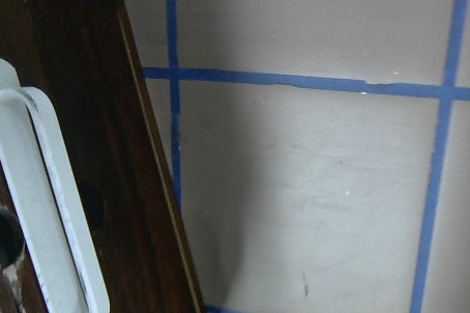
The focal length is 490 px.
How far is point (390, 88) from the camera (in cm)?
38.2
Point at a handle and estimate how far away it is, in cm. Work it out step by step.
Location: (57, 237)
Opposite edges: (17, 212), (77, 194)
Span in the image = √((77 − 17)² + (212 − 194)²) = 63 px
True span ≈ 3.9 cm
Distance from the camera = focal length × true span ÷ span in the image = 490 × 3.9 ÷ 63 = 30.3 cm
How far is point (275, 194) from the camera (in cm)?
44.0
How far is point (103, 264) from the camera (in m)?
0.373
